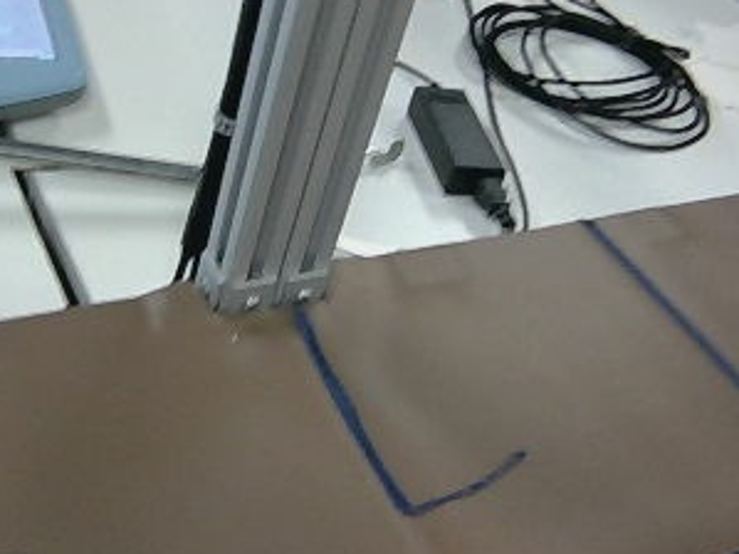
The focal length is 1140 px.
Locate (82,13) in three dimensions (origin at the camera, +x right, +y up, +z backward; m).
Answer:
(-0.211, 0.193, -0.820)

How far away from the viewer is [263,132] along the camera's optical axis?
510mm

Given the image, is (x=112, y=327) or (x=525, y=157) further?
(x=525, y=157)

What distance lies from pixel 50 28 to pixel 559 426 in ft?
1.436

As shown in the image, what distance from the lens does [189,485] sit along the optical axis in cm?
49.2

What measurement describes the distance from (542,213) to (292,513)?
1.148 ft

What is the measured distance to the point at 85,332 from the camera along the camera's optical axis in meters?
0.527

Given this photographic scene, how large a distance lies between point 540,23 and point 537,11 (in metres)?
0.012

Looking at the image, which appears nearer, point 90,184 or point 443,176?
point 90,184

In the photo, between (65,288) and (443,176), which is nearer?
(65,288)

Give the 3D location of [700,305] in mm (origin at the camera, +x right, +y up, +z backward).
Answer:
(182, -15, -644)

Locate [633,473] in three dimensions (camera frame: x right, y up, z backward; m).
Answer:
(0.124, -0.092, -0.558)

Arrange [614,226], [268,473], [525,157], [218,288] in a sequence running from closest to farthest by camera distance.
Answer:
[268,473], [218,288], [614,226], [525,157]

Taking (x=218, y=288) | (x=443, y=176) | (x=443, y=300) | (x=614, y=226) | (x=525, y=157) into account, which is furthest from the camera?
(x=525, y=157)

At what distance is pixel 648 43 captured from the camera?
37.30 inches

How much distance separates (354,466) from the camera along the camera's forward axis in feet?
1.704

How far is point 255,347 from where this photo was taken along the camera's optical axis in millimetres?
547

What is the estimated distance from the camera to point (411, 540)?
504 millimetres

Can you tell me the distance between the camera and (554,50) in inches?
36.39

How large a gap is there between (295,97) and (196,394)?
0.464 feet

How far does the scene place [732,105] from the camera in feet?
3.060

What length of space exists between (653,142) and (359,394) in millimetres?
428

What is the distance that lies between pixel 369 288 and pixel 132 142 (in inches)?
9.49
